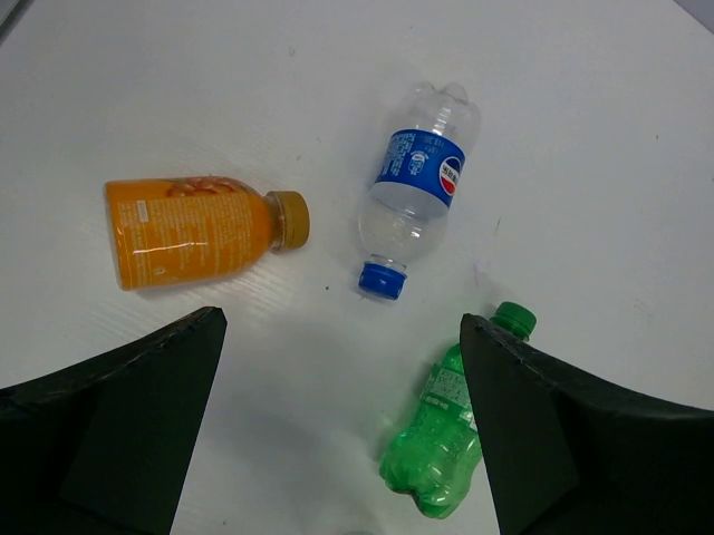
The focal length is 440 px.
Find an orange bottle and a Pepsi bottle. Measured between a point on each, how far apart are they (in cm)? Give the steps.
Orange bottle: at (190, 229), depth ≈ 23.8 cm
Pepsi bottle: at (415, 190), depth ≈ 29.0 cm
Gap in the image plane ≈ 13.3 cm
Depth gap = 29.0 - 23.8 = 5.2 cm
Distance = √(gap in the image plane² + depth gap²) = √(13.3² + 5.2²) = 14.3 cm
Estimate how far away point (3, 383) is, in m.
0.266
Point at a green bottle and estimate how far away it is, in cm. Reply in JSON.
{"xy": [446, 440], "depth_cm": 29.1}
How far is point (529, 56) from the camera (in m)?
0.387
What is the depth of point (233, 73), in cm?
31.5
